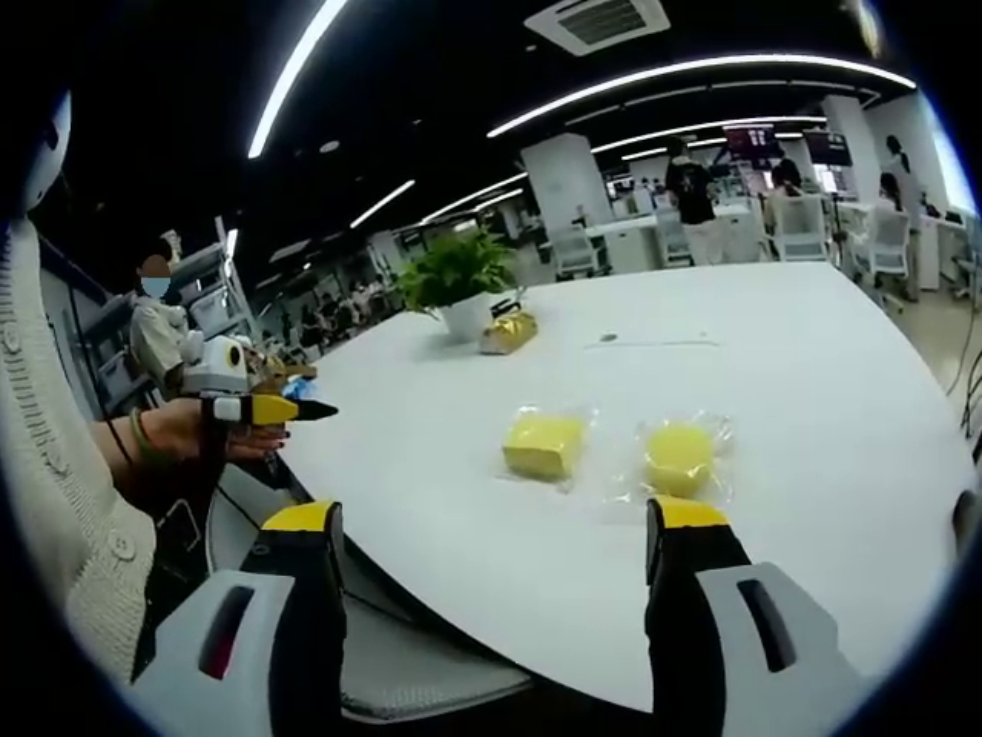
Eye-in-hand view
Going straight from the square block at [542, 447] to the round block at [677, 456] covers 15.4 cm.
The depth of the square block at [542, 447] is 36.5 cm.
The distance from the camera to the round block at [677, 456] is 27.4 cm.
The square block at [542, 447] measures 9.5 cm across.
